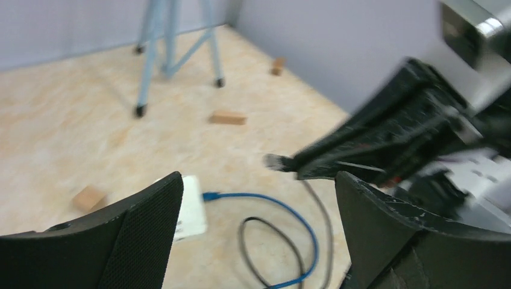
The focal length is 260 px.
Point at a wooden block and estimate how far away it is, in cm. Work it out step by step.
Location: (228, 117)
Opposite edges: (211, 116), (246, 118)
Span in the image = sqrt((246 - 211)^2 + (118 - 116)^2) = 35 px
Real span ≈ 7.7 cm
Distance = focal length * real span / span in the image = 260 * 7.7 / 35 = 57.2 cm
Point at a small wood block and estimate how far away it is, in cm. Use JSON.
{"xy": [279, 61], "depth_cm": 79.7}
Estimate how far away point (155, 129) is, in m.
0.510
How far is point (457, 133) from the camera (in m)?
0.180
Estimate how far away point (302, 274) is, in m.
0.412
